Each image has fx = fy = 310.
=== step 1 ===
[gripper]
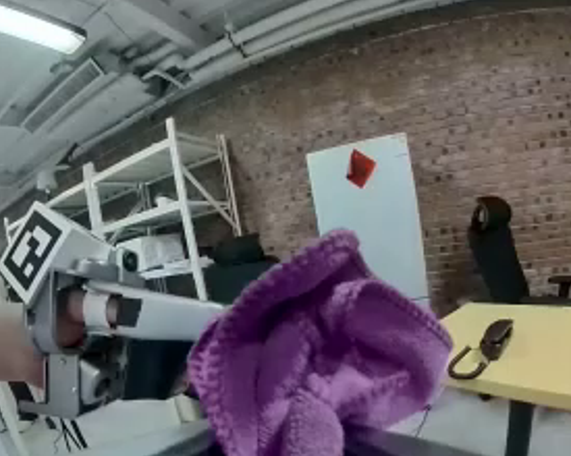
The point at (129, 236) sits 8.5 feet from the camera.
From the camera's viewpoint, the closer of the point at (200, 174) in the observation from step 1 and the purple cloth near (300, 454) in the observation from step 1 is the purple cloth near (300, 454) in the observation from step 1.
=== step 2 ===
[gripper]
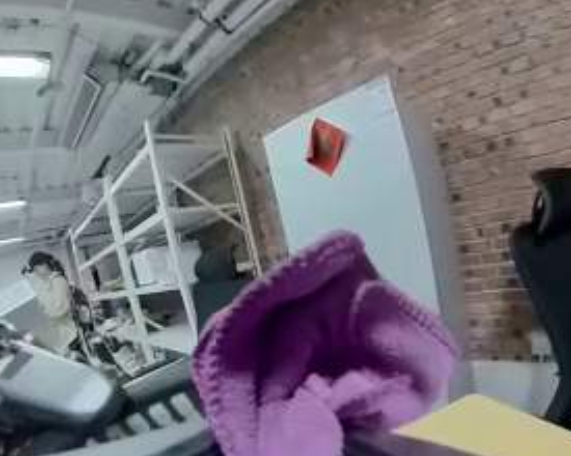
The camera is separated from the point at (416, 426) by 1.5 feet.
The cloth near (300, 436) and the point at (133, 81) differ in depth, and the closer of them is the cloth near (300, 436).
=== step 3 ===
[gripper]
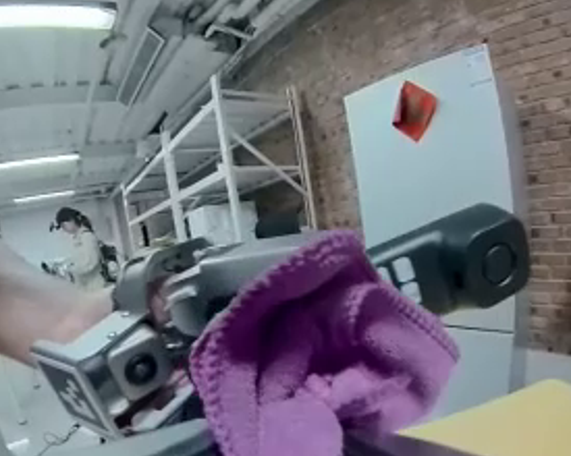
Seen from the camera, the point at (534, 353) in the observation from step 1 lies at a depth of 2.0 feet.
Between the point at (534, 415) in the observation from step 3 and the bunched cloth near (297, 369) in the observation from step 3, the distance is 1.8 feet.
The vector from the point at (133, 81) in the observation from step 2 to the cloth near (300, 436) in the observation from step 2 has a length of 8.6 feet.
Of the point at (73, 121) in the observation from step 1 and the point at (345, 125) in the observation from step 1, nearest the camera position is the point at (345, 125) in the observation from step 1.
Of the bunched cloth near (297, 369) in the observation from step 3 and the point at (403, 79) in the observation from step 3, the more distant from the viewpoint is the point at (403, 79) in the observation from step 3.
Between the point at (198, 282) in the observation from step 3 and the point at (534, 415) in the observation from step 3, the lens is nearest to the point at (198, 282) in the observation from step 3.
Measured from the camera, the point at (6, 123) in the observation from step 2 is 7.7 feet away.
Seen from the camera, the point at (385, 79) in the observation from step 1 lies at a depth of 6.6 feet.
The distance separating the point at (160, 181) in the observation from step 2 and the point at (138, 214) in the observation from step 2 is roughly 6.2 feet.
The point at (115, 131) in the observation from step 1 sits 9.4 feet from the camera.
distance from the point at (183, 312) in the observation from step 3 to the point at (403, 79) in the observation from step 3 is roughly 3.3 feet
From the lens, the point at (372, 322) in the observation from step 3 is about 0.3 feet away.
